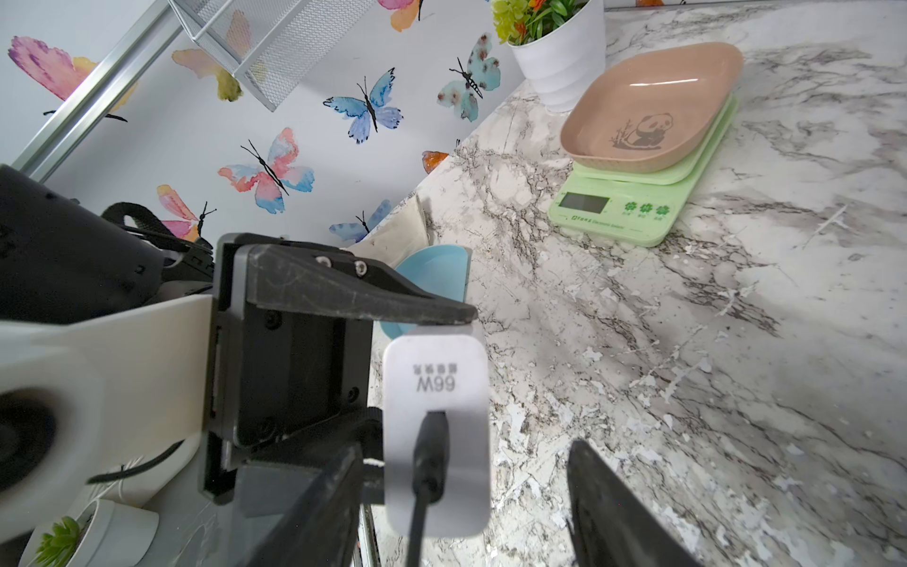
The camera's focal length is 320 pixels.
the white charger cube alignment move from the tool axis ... 6 millimetres to the left / 33 millimetres up.
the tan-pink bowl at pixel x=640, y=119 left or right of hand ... Right.
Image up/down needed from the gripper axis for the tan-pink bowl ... Up.
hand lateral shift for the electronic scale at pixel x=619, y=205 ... 166 millimetres to the right.
